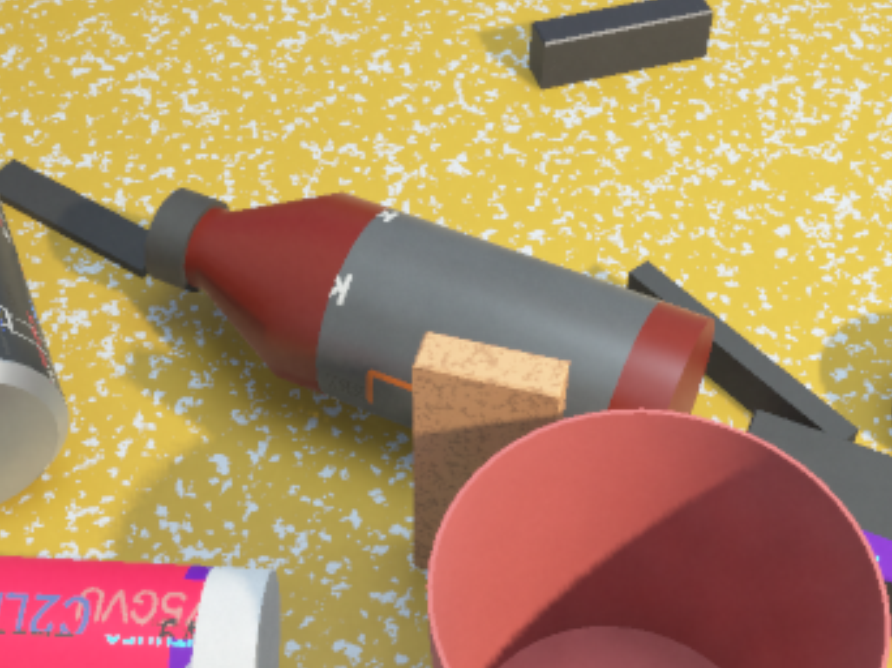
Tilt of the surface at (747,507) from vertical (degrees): 4 deg
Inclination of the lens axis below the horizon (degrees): 49 deg
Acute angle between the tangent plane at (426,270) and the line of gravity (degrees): 83 deg
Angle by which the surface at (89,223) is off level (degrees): 1 deg
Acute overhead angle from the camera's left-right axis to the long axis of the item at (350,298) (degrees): 25 deg
